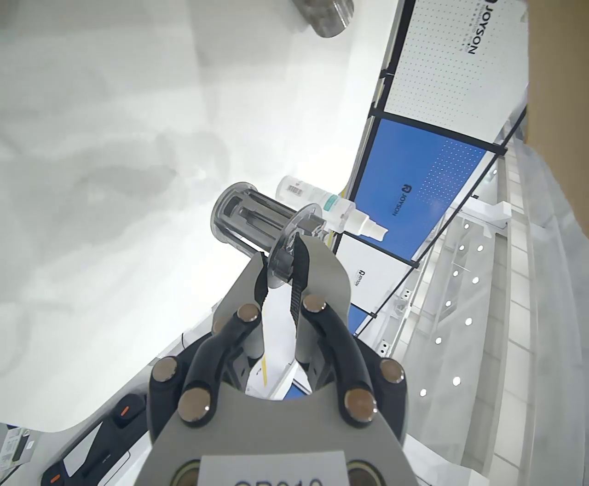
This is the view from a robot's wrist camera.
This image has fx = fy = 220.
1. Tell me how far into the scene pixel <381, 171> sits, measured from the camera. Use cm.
around 234.4 cm
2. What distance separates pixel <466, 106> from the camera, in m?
around 1.611 m
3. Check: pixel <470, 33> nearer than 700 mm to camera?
no
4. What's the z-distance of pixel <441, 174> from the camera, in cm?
around 200.4 cm
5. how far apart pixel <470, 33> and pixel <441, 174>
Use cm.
around 107.7 cm
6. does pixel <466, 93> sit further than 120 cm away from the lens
yes
